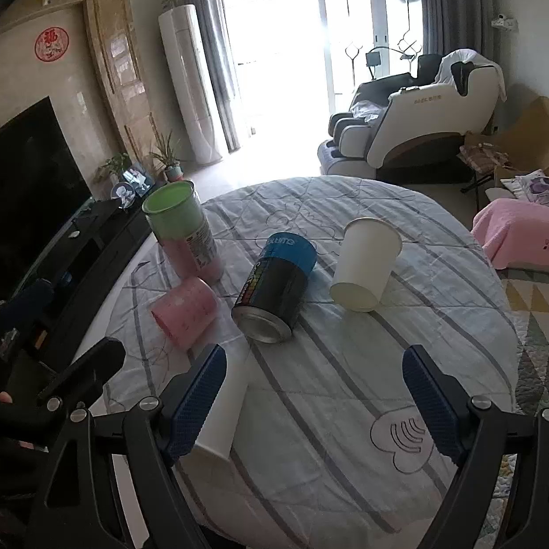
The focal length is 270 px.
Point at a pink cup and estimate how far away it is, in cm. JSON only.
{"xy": [185, 310], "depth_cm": 25.7}
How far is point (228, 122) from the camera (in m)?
2.383
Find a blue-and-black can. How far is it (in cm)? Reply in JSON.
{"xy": [276, 289], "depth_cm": 25.8}
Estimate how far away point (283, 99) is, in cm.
271.3
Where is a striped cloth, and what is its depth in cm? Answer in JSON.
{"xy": [340, 416], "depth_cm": 22.0}
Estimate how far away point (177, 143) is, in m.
2.214
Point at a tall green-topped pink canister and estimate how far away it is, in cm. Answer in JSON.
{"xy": [184, 236], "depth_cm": 27.9}
